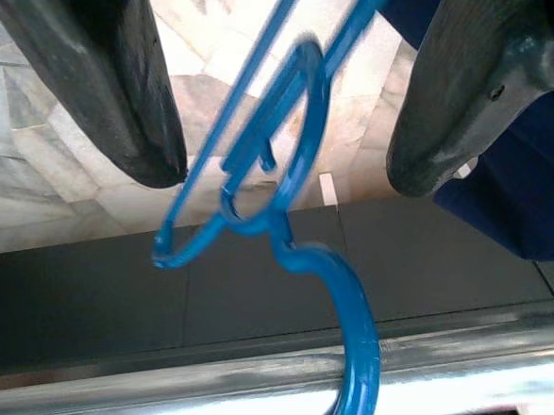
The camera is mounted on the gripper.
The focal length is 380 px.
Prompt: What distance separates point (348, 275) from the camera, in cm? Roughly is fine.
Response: 10 cm

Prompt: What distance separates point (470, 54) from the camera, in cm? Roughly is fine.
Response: 6 cm

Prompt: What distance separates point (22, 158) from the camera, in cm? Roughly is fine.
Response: 95 cm

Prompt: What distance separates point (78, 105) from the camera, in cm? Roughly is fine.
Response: 6 cm

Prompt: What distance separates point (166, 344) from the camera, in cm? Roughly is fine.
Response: 86 cm

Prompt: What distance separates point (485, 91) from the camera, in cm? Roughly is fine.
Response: 6 cm

